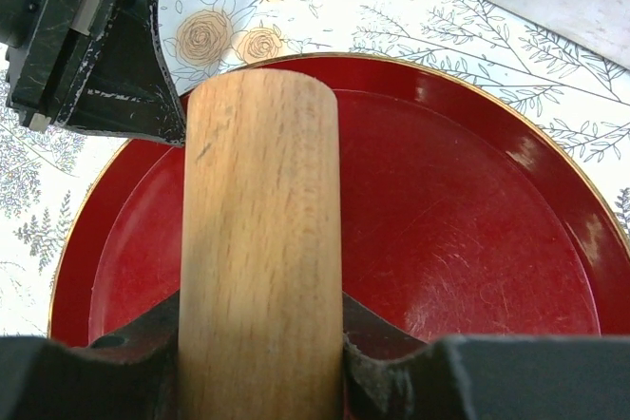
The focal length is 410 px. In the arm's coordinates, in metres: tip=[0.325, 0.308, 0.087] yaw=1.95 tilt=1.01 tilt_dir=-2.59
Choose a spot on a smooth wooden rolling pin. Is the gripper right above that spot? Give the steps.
Smooth wooden rolling pin: pixel (259, 346)
Where the gripper would land: (301, 264)
Offset right in the image ≈ 0.019 m (as if seen from straight overhead; perspective puts the point's pixel left of the landing spot)
Offset up in the image ≈ -0.014 m
Image right, in the arm's axes = (cos(yaw), sin(yaw)) = (cos(1.95), sin(1.95)) = (-0.370, 0.929)
Image up, in the arm's axes = (-sin(yaw), cos(yaw)) = (-0.929, -0.370)
Move = offset right * image right + offset up * image up = 0.019 * (-0.370, 0.929) + (-0.014) * (-0.929, -0.370) = (0.006, 0.023) m
New position = tip + move = (0.325, 0.308) + (0.006, 0.023) = (0.331, 0.331) m
Length of the move = sqrt(0.006^2 + 0.023^2) = 0.024 m
Lined up (within 0.02 m)? 0.024 >= 0.02, so no
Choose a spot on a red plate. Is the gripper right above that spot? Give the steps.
Red plate: pixel (486, 248)
Where the gripper would land: (301, 264)
Offset right in the image ≈ 0.096 m
Offset up in the image ≈ 0.008 m
Image right, in the arm's axes = (cos(yaw), sin(yaw)) = (cos(1.95), sin(1.95)) = (-0.370, 0.929)
Image up, in the arm's axes = (-sin(yaw), cos(yaw)) = (-0.929, -0.370)
Move = offset right * image right + offset up * image up = 0.096 * (-0.370, 0.929) + 0.008 * (-0.929, -0.370) = (-0.043, 0.086) m
New position = tip + move = (0.325, 0.308) + (-0.043, 0.086) = (0.282, 0.394) m
Length of the move = sqrt((-0.043)^2 + 0.086^2) = 0.096 m
Lined up (within 0.02 m)? 0.096 >= 0.02, so no
